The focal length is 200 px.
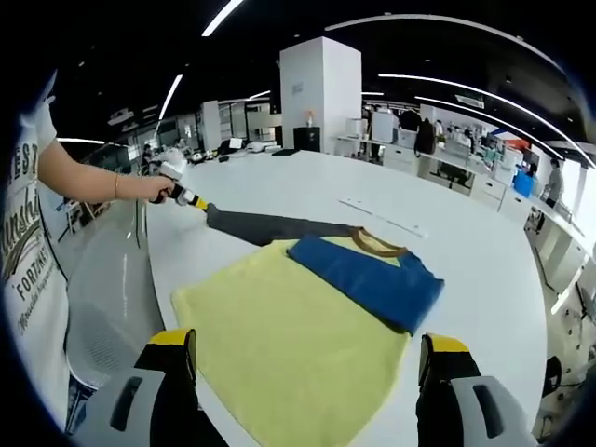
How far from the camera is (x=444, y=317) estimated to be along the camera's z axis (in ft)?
0.845

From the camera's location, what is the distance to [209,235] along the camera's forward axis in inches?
18.87

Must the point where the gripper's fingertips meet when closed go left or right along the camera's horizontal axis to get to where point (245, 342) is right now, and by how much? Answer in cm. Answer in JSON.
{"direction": "left", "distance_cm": 9.6}

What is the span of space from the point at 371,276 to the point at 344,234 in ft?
0.478

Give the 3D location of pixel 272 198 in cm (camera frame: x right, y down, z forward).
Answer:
(-11.2, -14.8, 65.3)

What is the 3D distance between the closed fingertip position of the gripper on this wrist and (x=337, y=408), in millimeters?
147

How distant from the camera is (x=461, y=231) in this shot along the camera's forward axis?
1.553 feet

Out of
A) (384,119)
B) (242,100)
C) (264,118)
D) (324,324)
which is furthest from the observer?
(264,118)

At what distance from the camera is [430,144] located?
5.699ft

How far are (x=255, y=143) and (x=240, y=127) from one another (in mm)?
5173

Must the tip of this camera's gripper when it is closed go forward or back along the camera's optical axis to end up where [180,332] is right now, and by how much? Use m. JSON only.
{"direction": "back", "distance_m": 0.043}

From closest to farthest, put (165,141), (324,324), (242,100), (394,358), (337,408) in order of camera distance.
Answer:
(337,408) → (394,358) → (324,324) → (165,141) → (242,100)

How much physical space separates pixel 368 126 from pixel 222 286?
9.220 feet

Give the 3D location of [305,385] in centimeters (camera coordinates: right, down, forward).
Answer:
(0.1, 17.5, 19.5)

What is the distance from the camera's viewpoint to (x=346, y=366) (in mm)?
214

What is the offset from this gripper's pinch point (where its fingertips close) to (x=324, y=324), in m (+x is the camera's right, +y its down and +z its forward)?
(0.017, 0.065, 0.143)

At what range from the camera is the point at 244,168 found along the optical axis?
1.055m

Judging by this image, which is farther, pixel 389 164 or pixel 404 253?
pixel 389 164

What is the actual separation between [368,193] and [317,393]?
65.0 cm

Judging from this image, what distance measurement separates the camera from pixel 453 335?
225mm

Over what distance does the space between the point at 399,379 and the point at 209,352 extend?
262 mm

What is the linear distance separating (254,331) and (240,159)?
132.2cm

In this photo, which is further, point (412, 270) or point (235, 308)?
point (412, 270)

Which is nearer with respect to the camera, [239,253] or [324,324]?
[324,324]

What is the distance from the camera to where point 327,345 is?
0.794 ft

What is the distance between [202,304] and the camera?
29.6 cm

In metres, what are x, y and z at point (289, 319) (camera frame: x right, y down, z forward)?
(-0.024, 0.116, 0.278)
